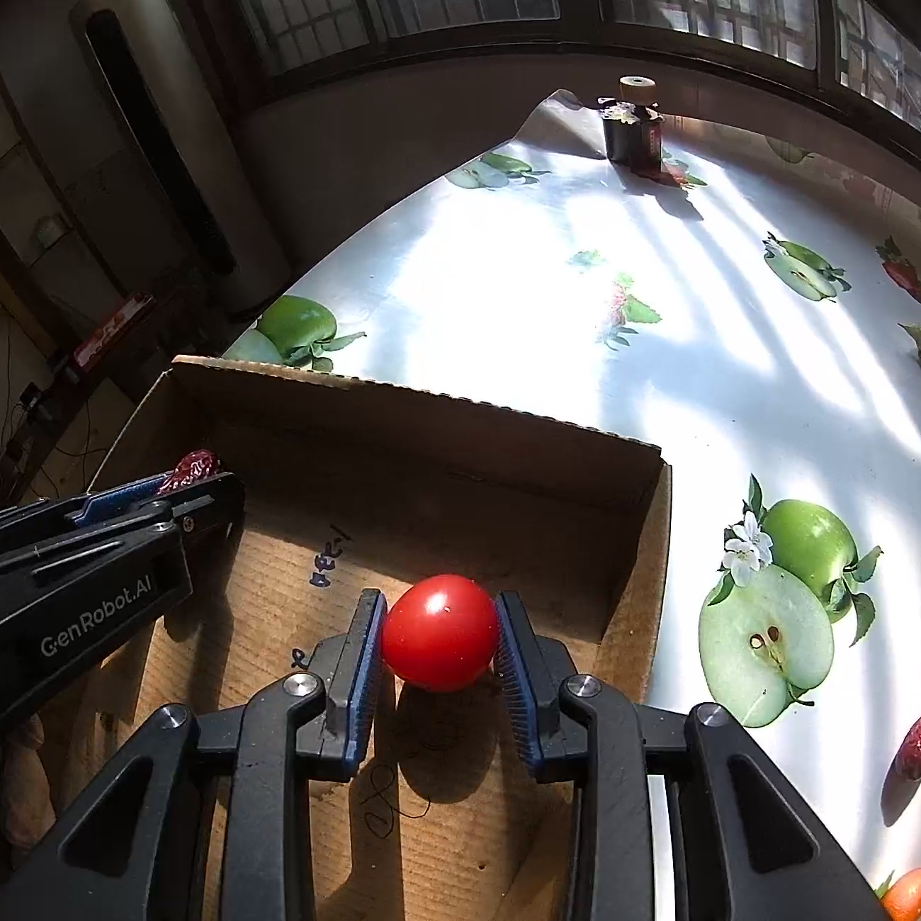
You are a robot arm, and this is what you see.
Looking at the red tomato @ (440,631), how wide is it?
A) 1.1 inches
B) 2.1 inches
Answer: A) 1.1 inches
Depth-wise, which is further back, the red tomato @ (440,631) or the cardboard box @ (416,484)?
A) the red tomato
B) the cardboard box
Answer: B) the cardboard box
